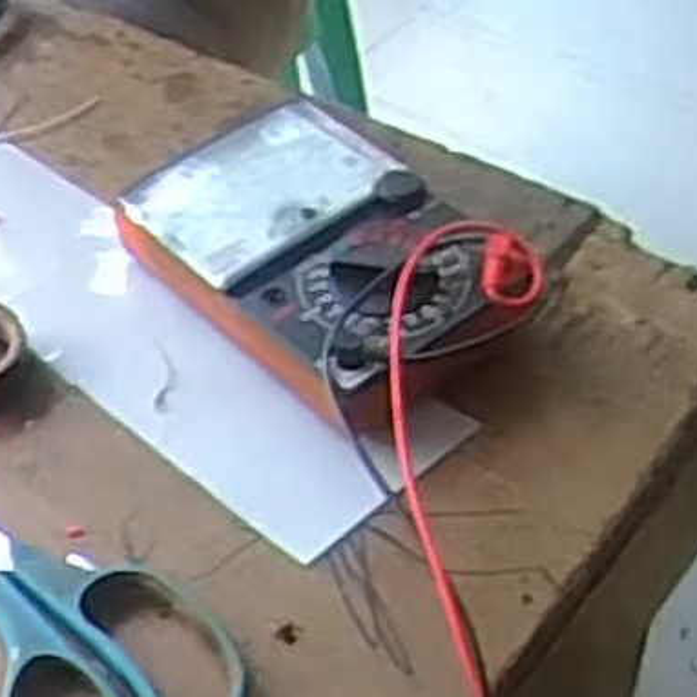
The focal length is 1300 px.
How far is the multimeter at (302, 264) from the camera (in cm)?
51.9
